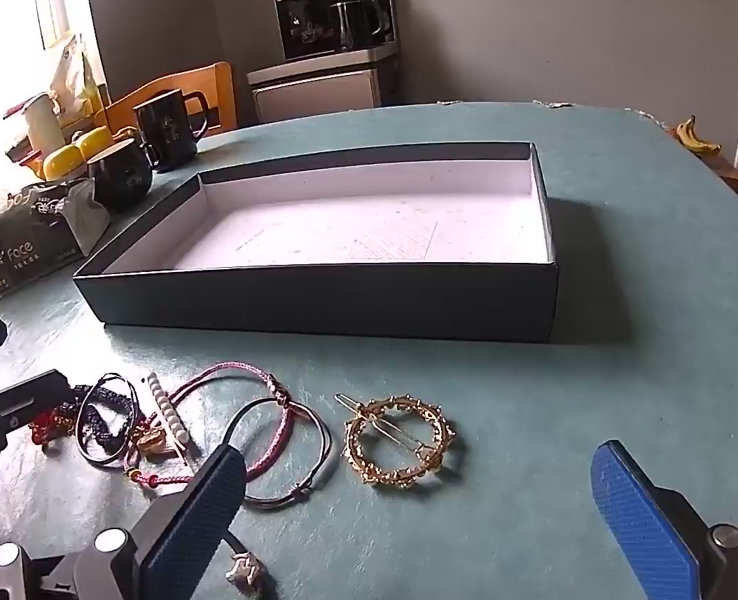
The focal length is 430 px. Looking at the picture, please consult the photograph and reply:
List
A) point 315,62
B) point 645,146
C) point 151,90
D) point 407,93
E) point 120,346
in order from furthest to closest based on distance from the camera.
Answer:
point 407,93, point 315,62, point 151,90, point 645,146, point 120,346

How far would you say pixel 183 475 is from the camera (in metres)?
0.158

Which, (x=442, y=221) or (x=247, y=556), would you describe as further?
(x=442, y=221)

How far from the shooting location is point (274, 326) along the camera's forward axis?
220 millimetres

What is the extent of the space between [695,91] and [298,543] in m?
1.705

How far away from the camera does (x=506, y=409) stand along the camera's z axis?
0.518 feet

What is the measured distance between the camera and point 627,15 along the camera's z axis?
1009 millimetres

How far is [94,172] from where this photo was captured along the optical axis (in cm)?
44.7

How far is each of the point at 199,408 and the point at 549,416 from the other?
6.07 inches

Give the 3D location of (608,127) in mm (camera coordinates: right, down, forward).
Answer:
(295, -225, 452)

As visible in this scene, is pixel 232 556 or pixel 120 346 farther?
pixel 120 346

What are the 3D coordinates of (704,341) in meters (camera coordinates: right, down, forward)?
(0.159, 0.017, 0.160)

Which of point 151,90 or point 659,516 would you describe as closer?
point 659,516

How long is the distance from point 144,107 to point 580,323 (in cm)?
64.3

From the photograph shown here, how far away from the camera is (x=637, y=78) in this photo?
1.129 metres

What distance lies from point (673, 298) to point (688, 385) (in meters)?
0.064

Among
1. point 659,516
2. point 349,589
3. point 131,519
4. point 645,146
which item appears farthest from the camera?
point 645,146

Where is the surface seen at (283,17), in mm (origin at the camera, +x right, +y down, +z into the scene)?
(-330, -1011, 1284)

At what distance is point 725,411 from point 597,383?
0.061 m

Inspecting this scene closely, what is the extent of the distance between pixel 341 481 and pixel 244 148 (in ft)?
1.847

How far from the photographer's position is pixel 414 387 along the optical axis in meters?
0.176

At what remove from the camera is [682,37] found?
97.2 centimetres

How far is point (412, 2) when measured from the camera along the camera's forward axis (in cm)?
121.3
